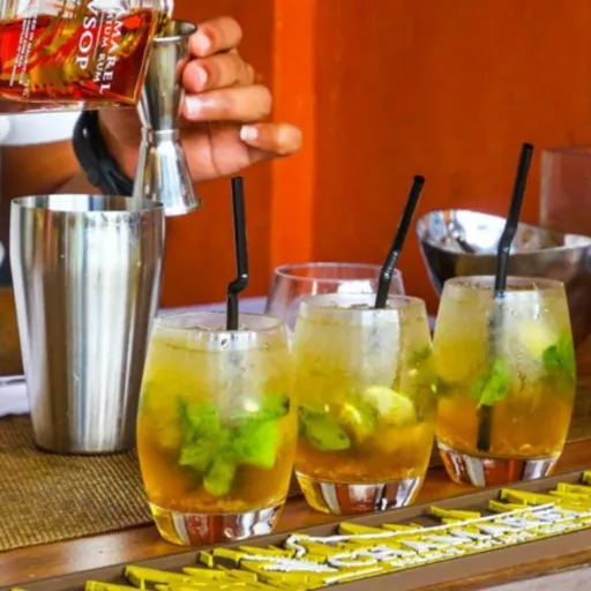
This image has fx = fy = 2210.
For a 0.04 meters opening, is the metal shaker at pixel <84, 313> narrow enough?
No.
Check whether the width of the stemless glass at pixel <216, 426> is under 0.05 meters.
No.
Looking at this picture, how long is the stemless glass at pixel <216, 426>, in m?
0.1 meters.
